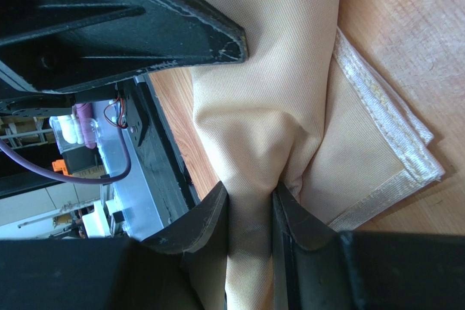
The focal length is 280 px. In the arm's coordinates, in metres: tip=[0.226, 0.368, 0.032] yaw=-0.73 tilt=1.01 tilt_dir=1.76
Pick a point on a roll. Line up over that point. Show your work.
Roll: pixel (249, 200)
Going straight down, the gripper lands at: (276, 176)
Gap right in the picture ~ 0.023 m, ignoring height (the point only appears left of the landing spot because of the viewpoint)
Gap up in the picture ~ 0.007 m, ignoring height (the point only appears below the landing spot because of the viewpoint)
Picture right, in the arm's axes = (cos(yaw), sin(yaw)) = (cos(-0.73), sin(-0.73)) = (0.745, -0.667)
Picture up, in the arm's axes = (-sin(yaw), cos(yaw)) = (0.667, 0.745)
Move = gap right * picture right + gap up * picture up = 0.023 * (0.745, -0.667) + 0.007 * (0.667, 0.745) = (0.022, -0.010) m
New position = tip + move = (0.226, 0.368) + (0.022, -0.010) = (0.248, 0.358) m
Distance to move = sqrt(0.022**2 + (-0.010)**2) = 0.024 m
Lined up to begin with (within 0.02 m)? 0.024 >= 0.02, so no
